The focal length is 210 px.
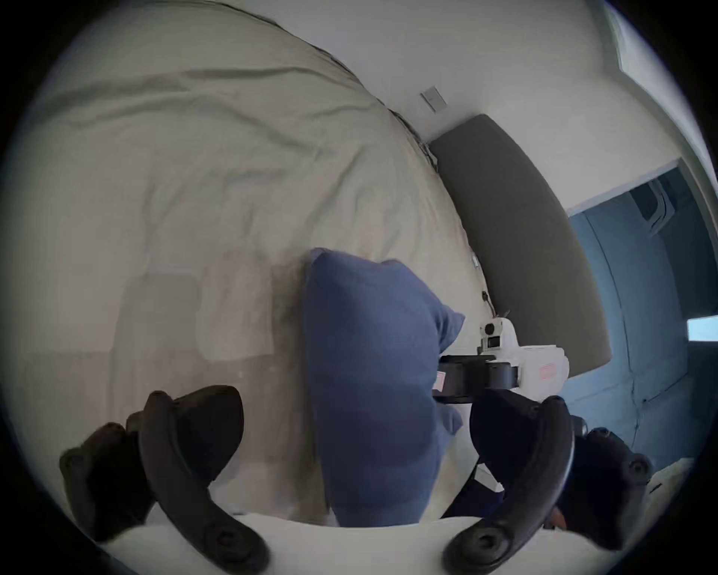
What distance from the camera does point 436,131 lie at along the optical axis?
3.554ft

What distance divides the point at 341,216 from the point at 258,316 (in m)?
0.138

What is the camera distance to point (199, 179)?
10.6 cm

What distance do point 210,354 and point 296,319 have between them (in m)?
0.060

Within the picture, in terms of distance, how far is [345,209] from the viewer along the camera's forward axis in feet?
0.728

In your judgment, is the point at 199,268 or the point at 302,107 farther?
the point at 302,107

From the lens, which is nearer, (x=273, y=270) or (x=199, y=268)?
(x=199, y=268)

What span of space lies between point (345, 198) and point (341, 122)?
0.740 feet

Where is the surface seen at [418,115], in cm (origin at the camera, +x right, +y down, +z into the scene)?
(36.2, -105.6, 98.1)

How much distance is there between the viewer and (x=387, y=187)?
34.2 centimetres

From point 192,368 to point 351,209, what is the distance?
0.211 m

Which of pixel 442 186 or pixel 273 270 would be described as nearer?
pixel 273 270

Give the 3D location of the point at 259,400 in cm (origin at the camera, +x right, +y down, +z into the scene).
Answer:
(-5.5, 6.2, 9.9)

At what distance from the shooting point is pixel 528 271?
697 millimetres

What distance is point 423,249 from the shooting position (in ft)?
1.177

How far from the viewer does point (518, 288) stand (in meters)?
0.721

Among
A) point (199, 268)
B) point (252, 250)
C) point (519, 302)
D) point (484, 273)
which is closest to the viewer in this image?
point (199, 268)

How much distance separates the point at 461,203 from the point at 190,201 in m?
1.130

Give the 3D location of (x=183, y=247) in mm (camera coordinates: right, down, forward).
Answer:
(-99, -23, 92)

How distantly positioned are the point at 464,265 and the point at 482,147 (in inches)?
33.83

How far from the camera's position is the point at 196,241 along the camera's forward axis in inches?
3.90

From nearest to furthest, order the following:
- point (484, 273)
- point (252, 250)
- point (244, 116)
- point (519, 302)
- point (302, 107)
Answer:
point (252, 250)
point (244, 116)
point (302, 107)
point (519, 302)
point (484, 273)

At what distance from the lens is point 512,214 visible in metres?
0.763
